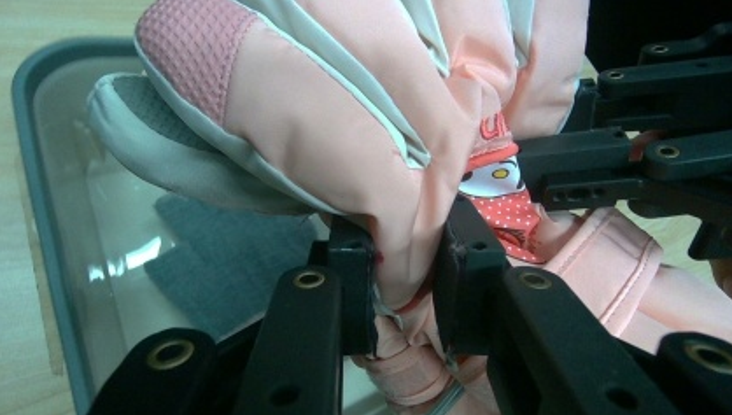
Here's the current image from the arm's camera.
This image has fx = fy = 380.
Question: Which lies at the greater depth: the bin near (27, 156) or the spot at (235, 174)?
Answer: bin near (27, 156)

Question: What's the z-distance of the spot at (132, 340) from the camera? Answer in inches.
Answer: 8.6

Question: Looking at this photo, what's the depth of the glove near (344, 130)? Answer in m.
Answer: 0.076

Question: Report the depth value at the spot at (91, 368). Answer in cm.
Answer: 14.8

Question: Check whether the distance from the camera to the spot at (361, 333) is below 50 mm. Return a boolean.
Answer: False

